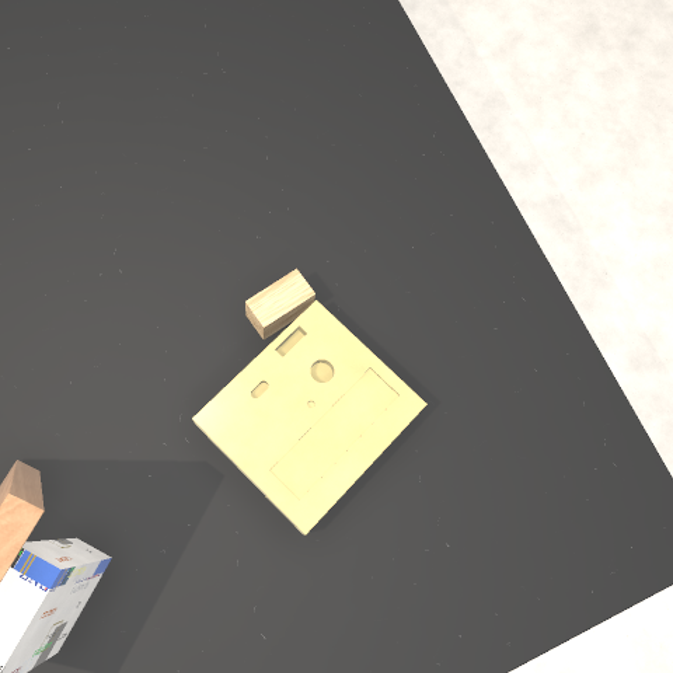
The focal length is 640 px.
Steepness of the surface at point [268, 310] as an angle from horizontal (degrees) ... 0
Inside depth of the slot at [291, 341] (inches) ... 0.5
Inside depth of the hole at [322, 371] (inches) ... 0.6
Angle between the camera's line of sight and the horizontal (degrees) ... 72
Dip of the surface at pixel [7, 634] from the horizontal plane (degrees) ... 0
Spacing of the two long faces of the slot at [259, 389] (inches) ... 0.4
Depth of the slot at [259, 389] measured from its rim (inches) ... 0.3
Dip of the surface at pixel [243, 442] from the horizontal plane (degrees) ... 0
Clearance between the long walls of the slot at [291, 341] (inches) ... 0.5
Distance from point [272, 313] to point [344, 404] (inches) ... 4.7
